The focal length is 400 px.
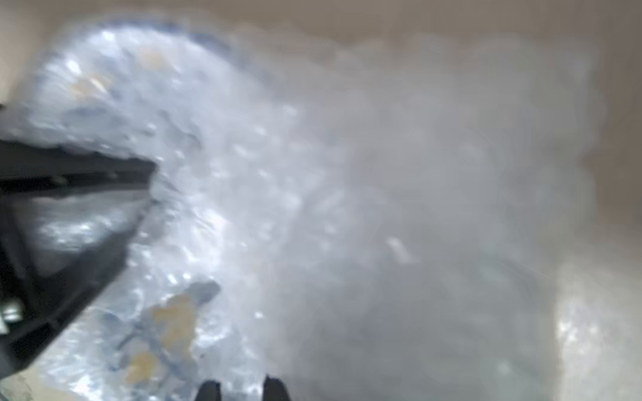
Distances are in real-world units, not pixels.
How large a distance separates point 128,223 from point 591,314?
0.415ft

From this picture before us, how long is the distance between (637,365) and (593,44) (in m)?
0.073

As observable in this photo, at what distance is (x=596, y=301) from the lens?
115 millimetres

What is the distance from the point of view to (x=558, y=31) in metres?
0.099

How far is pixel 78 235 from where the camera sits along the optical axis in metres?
0.112

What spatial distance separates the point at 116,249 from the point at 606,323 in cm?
13.3

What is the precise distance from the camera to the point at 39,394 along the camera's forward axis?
31.6 cm

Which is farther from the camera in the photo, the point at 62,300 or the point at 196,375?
the point at 196,375

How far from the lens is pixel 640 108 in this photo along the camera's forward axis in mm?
99

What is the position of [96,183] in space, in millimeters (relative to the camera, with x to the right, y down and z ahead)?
(-64, -4, 105)

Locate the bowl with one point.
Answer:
(159, 325)

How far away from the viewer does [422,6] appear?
0.107 m

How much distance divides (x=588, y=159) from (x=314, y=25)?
74 millimetres

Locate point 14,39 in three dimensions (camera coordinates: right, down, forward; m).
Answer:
(-0.156, -0.077, 0.177)

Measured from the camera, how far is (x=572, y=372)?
124 mm

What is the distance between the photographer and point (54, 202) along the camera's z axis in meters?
0.103

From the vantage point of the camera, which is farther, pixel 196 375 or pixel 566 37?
pixel 196 375
